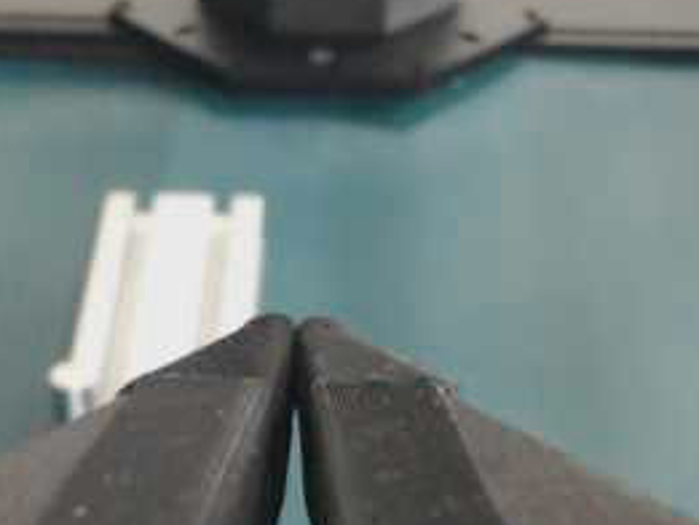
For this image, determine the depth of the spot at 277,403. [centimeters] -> 14.6 cm
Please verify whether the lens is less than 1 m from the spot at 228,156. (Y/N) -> Y
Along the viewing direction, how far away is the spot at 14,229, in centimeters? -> 72.6 cm
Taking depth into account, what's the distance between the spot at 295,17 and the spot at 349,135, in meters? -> 0.065 m
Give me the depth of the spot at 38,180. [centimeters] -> 76.2 cm
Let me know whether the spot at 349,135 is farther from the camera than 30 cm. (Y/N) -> Y
